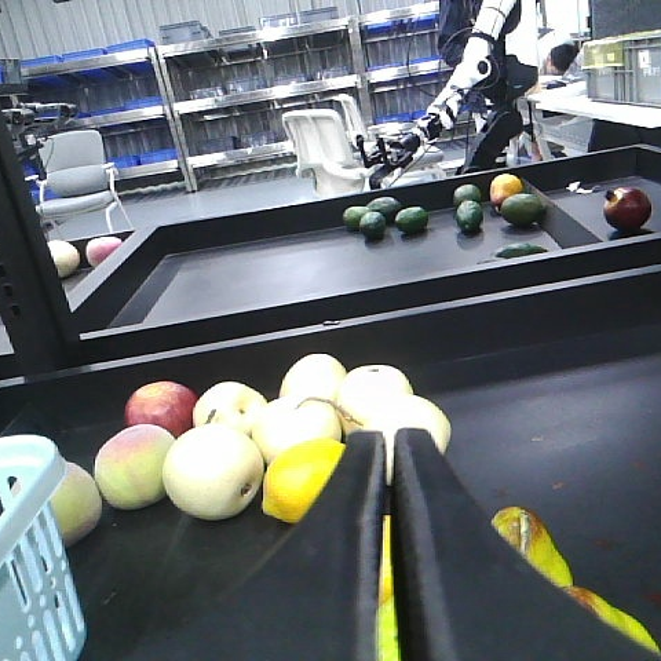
Estimate the distance between the fingertips and the basket at pixel column 11, row 598. (in centimeters)

39.0 centimetres

